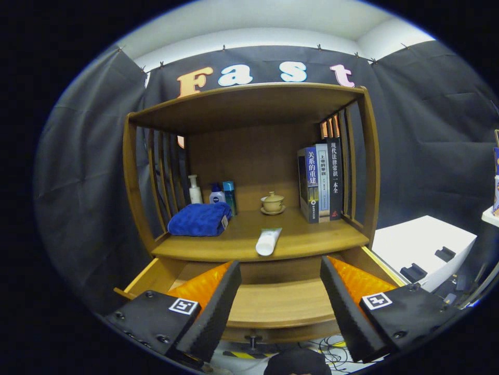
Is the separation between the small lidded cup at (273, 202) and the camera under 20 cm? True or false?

False.

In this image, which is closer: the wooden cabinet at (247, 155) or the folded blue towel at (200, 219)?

The folded blue towel.

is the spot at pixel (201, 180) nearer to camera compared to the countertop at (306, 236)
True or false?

False.

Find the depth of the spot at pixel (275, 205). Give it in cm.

Around 59.3 cm.

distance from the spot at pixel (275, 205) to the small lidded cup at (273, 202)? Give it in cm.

Around 1.3 cm.

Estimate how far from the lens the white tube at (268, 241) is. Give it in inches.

Around 14.1 in.

